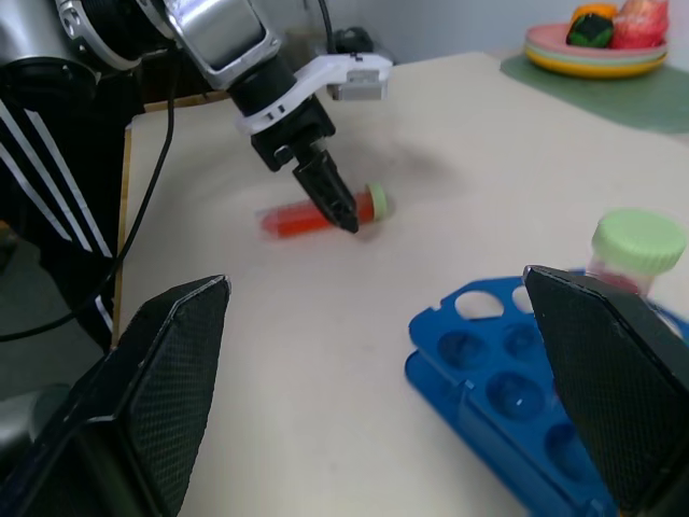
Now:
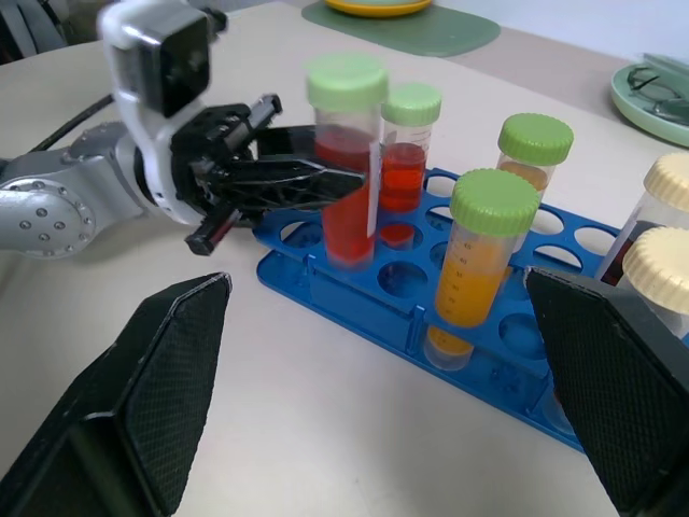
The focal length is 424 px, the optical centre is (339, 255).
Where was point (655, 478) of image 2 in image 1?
on the gripper
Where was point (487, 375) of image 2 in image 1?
out of view
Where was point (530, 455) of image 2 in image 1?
out of view
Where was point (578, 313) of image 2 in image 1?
on the gripper
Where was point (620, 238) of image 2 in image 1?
out of view
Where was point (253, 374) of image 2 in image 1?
[373, 491]
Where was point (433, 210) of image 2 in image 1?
hidden
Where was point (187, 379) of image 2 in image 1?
on the gripper
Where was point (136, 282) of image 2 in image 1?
[281, 342]
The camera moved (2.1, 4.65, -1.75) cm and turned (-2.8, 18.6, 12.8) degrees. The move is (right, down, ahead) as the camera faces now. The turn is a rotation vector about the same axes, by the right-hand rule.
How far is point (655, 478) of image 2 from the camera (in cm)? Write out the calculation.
Match in image 1: it moves with the camera, so can't triangulate
Depth ~ 6.1 cm
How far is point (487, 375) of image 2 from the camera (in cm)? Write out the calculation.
Match in image 1: out of view, so can't triangulate
Depth ~ 23.2 cm
